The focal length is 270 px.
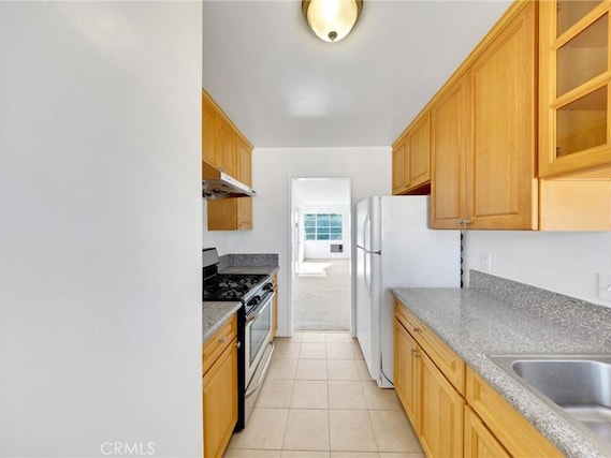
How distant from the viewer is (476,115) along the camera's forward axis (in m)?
1.46

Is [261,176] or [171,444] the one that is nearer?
[171,444]

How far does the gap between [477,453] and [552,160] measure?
3.90 feet

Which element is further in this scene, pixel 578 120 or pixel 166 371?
pixel 578 120

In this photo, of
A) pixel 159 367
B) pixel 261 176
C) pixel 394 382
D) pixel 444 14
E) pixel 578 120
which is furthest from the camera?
pixel 261 176

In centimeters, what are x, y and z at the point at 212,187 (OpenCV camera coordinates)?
(-72, -33, 210)

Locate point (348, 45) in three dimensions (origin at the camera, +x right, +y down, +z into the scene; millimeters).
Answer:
(231, -974, 1402)

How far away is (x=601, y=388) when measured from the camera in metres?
0.95

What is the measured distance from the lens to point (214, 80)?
180cm

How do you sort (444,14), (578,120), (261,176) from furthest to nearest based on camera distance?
(261,176), (444,14), (578,120)

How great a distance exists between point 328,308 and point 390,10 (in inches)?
161

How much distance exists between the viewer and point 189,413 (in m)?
0.88

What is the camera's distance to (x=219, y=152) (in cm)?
230

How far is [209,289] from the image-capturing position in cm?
212

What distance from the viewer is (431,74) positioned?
1.68 metres

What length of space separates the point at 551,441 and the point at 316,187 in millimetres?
7009

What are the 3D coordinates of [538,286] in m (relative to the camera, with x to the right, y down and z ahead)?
(1.31, 0.32, 1.44)

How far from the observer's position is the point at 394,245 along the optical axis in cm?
218

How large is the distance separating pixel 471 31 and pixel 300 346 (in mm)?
3083

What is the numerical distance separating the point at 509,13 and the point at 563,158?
74cm

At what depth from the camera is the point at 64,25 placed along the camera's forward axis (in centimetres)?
46

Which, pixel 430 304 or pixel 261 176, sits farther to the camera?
pixel 261 176

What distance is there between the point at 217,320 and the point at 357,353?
200cm
